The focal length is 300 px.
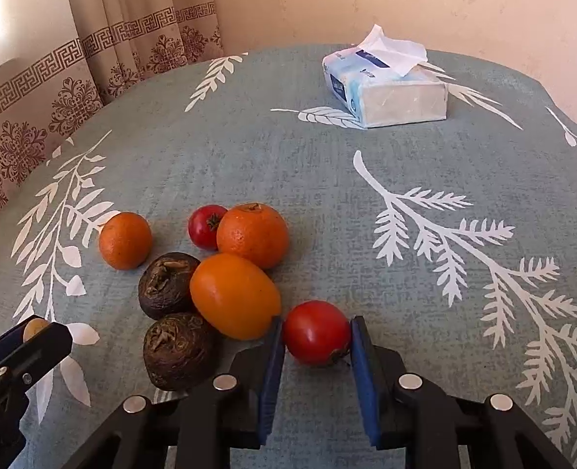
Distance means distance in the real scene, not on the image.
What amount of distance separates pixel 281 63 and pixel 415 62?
0.748 ft

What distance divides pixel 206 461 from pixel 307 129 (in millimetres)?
261

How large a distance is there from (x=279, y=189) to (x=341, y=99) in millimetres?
148

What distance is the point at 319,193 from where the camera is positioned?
203 mm

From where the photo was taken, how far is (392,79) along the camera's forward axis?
225mm

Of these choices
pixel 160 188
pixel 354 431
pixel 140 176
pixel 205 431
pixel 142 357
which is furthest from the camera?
pixel 140 176

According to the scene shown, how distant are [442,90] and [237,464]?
312 mm

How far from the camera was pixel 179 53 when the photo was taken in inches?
25.50

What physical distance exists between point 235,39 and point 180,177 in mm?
949

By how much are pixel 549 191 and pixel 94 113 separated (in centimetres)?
71.9

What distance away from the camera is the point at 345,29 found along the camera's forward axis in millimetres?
835

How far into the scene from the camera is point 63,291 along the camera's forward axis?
0.181 m

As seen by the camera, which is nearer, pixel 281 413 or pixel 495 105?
pixel 281 413

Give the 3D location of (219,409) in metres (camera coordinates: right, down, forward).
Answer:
(-0.018, 0.043, 0.065)

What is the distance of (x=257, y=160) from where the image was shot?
24.1 centimetres

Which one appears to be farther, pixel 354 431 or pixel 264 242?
pixel 264 242

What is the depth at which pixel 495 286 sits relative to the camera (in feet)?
0.435

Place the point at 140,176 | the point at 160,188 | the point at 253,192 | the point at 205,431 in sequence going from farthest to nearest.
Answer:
1. the point at 140,176
2. the point at 160,188
3. the point at 253,192
4. the point at 205,431

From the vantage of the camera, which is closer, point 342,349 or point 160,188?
point 342,349

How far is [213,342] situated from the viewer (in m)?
0.129

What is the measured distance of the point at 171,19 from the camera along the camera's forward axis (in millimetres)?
577

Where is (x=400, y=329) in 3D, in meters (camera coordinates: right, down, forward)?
(0.052, 0.044, 0.129)

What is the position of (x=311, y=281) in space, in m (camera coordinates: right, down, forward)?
(0.012, 0.025, 0.157)
